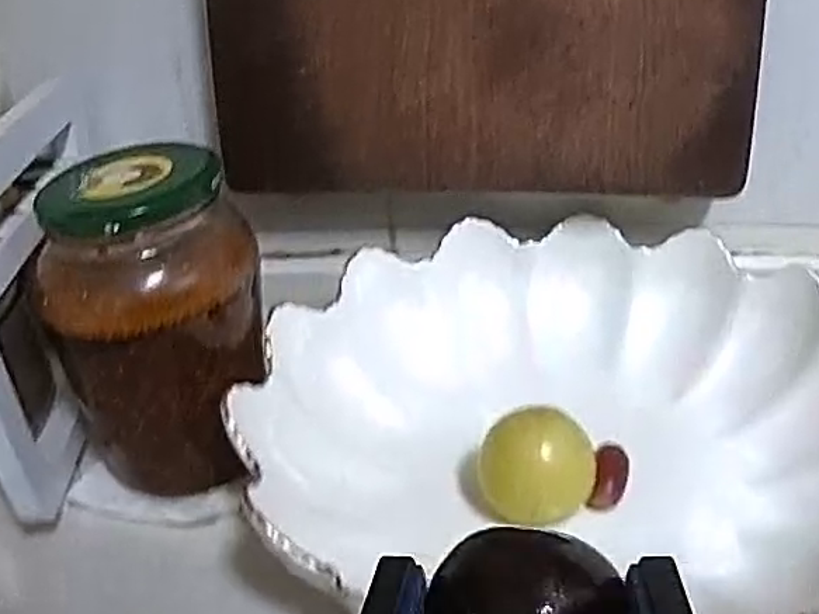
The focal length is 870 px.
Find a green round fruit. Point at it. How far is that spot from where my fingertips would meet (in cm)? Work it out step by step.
Where the fingertips would meet: pixel (522, 585), depth ≈ 13.1 cm
Green round fruit: pixel (537, 461), depth ≈ 33.8 cm
Ahead = object depth − fingertip depth = 33.8 − 13.1 = 20.7 cm
Right of the fingertips ≈ 0.6 cm
Down from the fingertips ≈ 0.5 cm
Straight-line distance = √(ahead² + right² + down²) = √(20.7² + 0.6² + 0.5²) = 20.7 cm
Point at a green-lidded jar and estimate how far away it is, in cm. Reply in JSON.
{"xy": [148, 271], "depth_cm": 31.8}
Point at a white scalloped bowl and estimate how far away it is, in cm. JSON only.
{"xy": [780, 455], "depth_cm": 38.6}
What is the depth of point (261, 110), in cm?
40.3
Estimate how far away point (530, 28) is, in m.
0.38
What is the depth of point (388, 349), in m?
0.41
